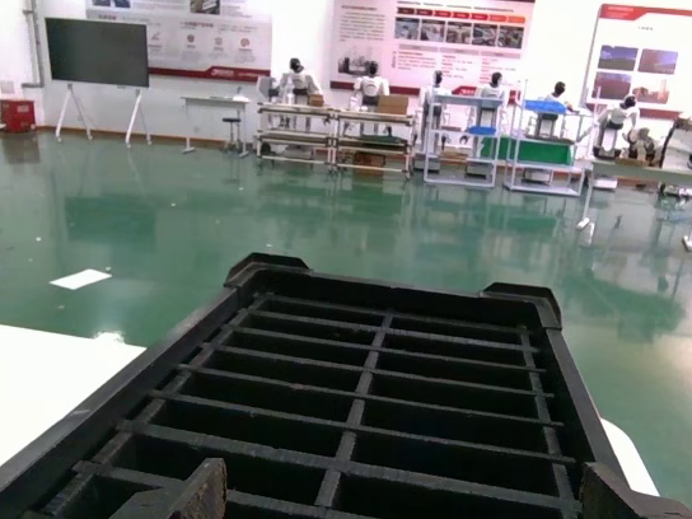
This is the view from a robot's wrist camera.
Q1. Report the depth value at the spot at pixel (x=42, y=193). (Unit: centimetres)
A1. Close to 434.5 centimetres.

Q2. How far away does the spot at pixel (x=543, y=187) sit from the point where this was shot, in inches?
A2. It's about 224.6 inches away.

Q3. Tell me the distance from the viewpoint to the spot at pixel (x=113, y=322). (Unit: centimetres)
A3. 232.9 centimetres from the camera.

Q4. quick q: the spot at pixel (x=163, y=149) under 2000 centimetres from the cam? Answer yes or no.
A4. Yes.

